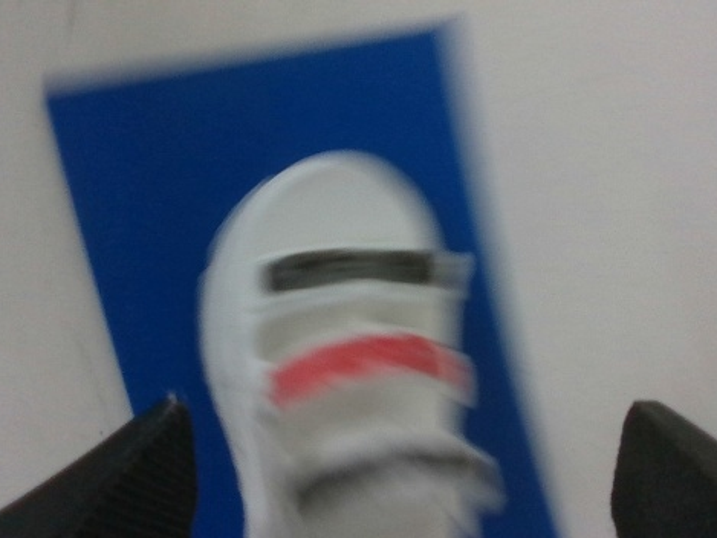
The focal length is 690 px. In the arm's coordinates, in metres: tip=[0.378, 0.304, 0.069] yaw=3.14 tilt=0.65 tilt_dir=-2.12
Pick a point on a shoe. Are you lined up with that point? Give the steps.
Shoe: at (338, 260)
Spot straight below the gripper: (345, 456)
Error right in the picture ≈ 0.002 m
Error up in the picture ≈ 0.044 m
Picture right, in the arm's axes = (cos(yaw), sin(yaw)) = (cos(3.14), sin(3.14)) = (-1.000, 0.002)
Picture up, in the arm's axes = (-sin(yaw), cos(yaw)) = (-0.002, -1.000)
Move = error right · picture right + error up · picture up = 0.002 · (-1.000, 0.002) + 0.044 · (-0.002, -1.000) = (-0.002, -0.044) m
Goal = tip + move = (0.378, 0.304) + (-0.002, -0.044) = (0.376, 0.260) m
Distance to move = √((-0.002)² + (-0.044)²) = 0.044 m
Lined up (within 0.02 m)? 0.044 ≥ 0.02, so no
